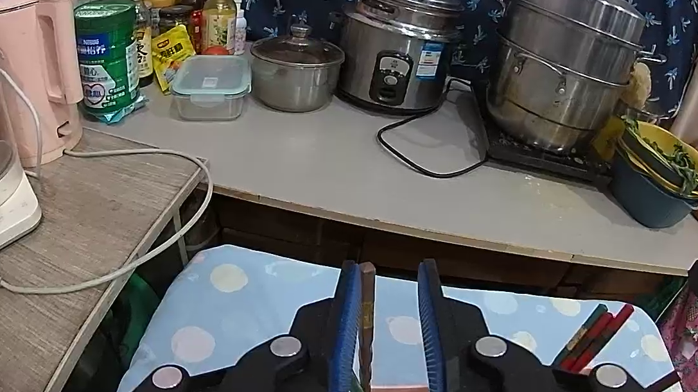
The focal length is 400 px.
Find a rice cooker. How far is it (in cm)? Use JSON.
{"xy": [399, 36], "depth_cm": 71.5}
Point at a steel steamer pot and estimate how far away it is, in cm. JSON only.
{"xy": [571, 40], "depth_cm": 60.4}
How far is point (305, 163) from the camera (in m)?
0.618
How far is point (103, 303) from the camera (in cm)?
30.0
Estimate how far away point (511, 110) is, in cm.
72.8
